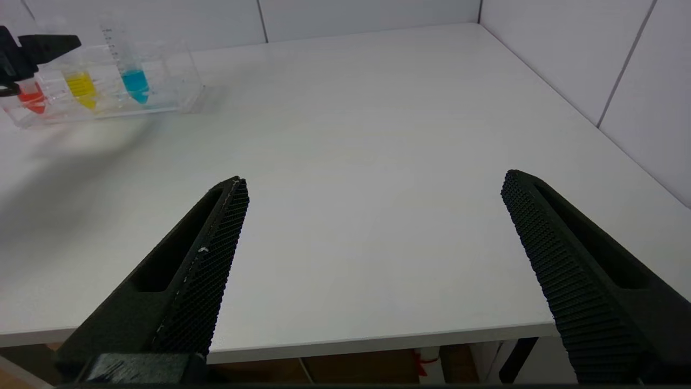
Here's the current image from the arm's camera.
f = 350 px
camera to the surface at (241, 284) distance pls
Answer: 28.8cm
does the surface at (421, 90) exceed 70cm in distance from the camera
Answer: no
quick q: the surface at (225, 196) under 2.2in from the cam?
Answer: no
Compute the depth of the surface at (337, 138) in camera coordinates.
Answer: 44.1cm
